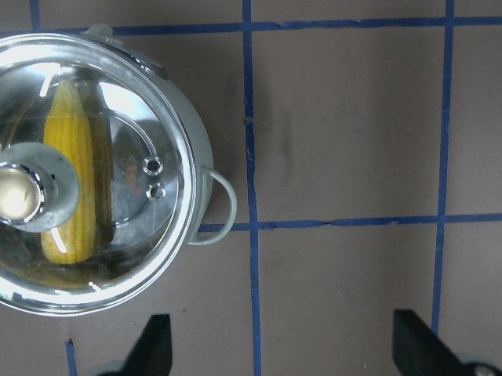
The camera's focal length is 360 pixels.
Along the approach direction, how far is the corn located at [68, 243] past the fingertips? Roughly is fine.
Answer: 20 cm
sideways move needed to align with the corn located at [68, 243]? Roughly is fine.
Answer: left by 20 cm
